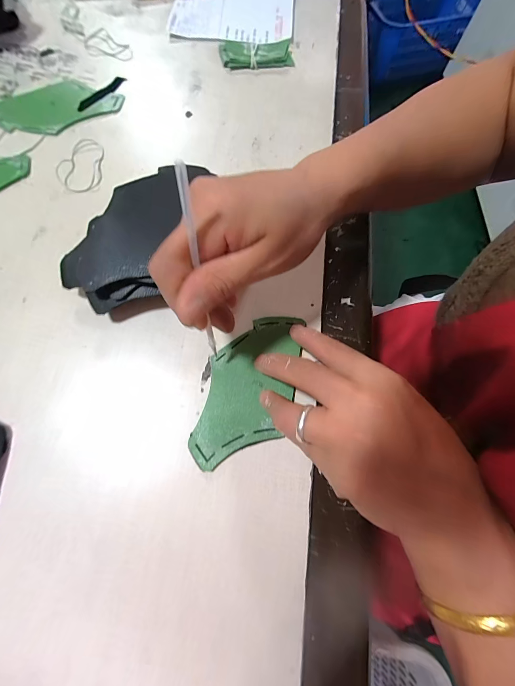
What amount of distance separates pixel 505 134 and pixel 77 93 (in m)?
0.404

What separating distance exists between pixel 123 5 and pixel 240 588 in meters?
0.619

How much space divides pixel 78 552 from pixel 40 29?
0.549 meters

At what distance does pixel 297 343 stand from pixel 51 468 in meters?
0.199

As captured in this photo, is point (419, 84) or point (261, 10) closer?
point (261, 10)

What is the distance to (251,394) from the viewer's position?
23.2 centimetres

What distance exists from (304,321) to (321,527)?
0.151m

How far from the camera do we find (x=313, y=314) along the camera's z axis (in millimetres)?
255

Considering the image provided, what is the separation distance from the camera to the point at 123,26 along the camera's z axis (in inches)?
13.96

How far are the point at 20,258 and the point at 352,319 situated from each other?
29.4 cm

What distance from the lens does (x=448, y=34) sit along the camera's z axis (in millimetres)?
1206

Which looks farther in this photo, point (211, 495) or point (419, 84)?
point (419, 84)

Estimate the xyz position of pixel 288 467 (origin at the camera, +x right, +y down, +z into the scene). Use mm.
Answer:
(22, 89, 218)

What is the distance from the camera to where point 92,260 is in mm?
222

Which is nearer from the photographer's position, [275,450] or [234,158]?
[275,450]

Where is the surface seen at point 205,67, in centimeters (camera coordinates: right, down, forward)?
(-6.0, -31.4, 34.1)

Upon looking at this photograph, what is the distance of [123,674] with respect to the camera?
0.590 feet

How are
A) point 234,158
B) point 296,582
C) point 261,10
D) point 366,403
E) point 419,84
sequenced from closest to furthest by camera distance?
point 366,403 → point 296,582 → point 234,158 → point 261,10 → point 419,84

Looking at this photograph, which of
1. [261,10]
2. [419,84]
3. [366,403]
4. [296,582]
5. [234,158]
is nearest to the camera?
[366,403]

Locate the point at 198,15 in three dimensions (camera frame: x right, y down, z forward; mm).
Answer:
(-72, -402, 367)

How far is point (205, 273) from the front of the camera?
15.8cm

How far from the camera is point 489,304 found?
173 mm

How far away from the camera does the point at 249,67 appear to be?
0.338m
